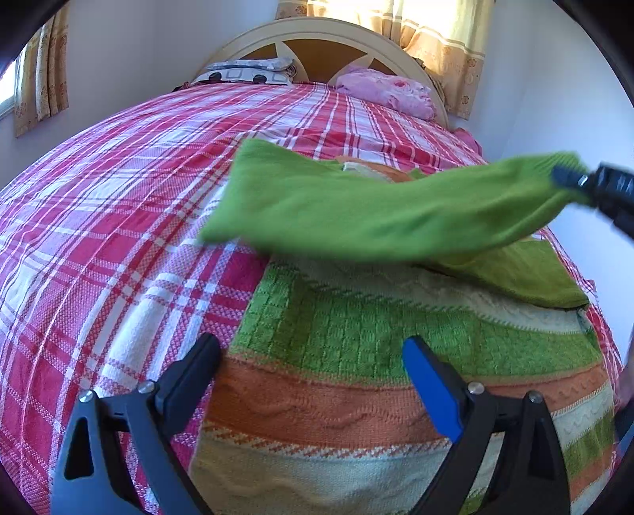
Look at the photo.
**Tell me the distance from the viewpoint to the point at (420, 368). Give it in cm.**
Maybe 8.8 centimetres.

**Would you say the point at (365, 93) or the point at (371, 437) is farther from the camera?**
It would be the point at (365, 93).

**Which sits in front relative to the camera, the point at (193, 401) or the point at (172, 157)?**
Should be the point at (193, 401).

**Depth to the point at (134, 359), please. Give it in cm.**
9.2 centimetres, roughly.

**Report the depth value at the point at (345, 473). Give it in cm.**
Around 6.9 centimetres.

